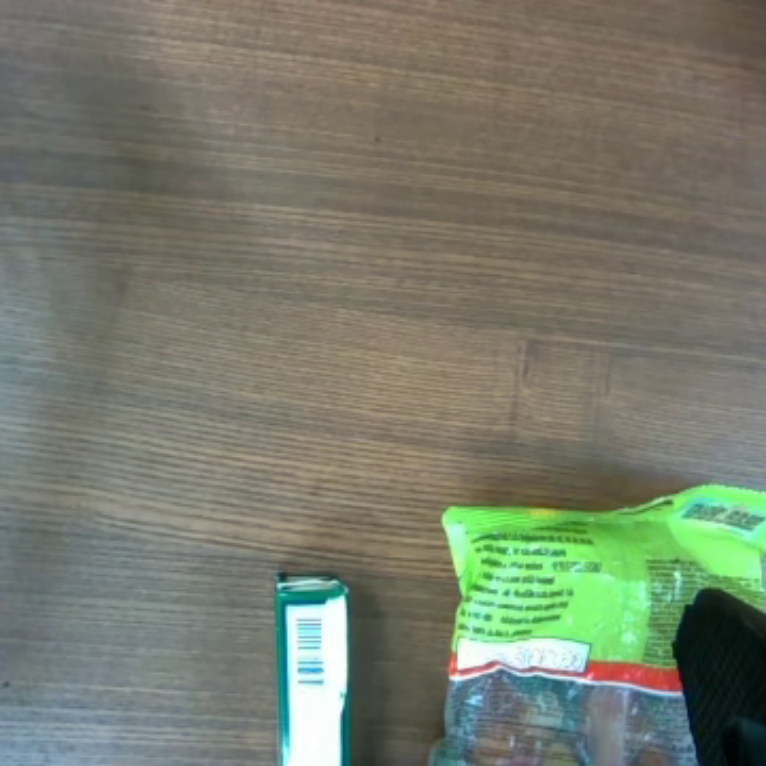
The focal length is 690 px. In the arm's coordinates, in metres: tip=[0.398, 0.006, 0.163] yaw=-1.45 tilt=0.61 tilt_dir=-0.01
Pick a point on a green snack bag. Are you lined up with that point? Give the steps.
Green snack bag: at (581, 581)
Where the gripper would land if lowered straight down: (294, 536)
Offset right in the image ≈ 0.099 m
Offset up in the image ≈ -0.012 m
Image right, in the arm's axes = (cos(yaw), sin(yaw)) = (cos(-1.45), sin(-1.45)) = (0.121, -0.993)
Image up, in the arm's axes = (-sin(yaw), cos(yaw)) = (0.993, 0.121)
Move = offset right × image right + offset up × image up = 0.099 × (0.121, -0.993) + (-0.012) × (0.993, 0.121) = (0.000, -0.100) m
Target = tip + move = (0.398, 0.006) + (0.000, -0.100) = (0.398, -0.094) m
Distance to move = √(0.000² + (-0.100)²) = 0.100 m
Lined up (within 0.02 m)? 0.100 ≥ 0.02, so no
